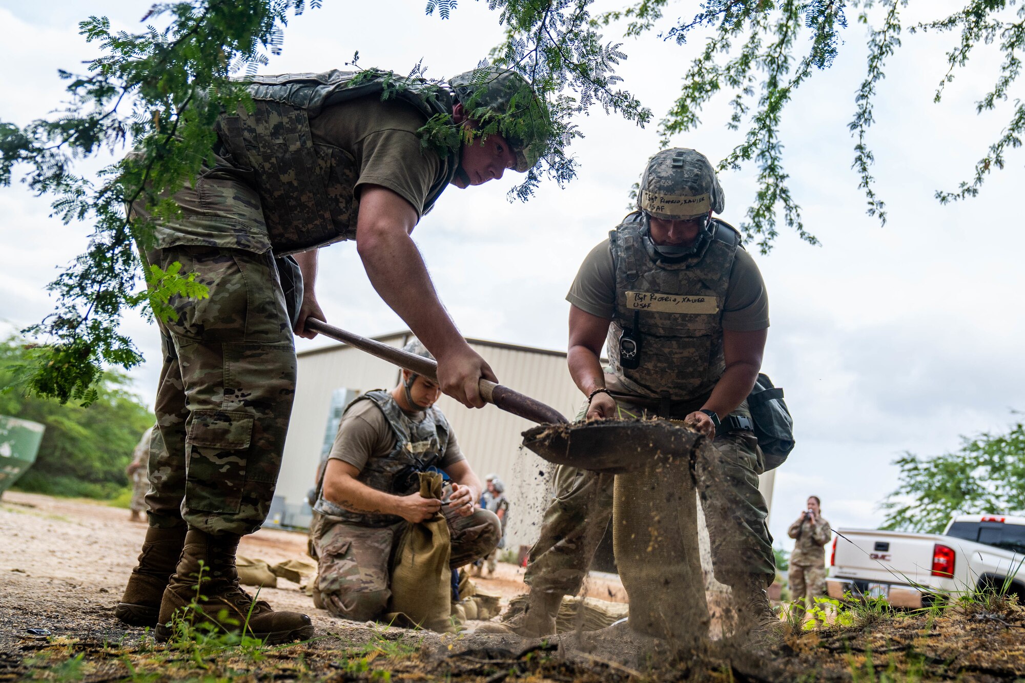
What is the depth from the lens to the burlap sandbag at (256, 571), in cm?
529.7
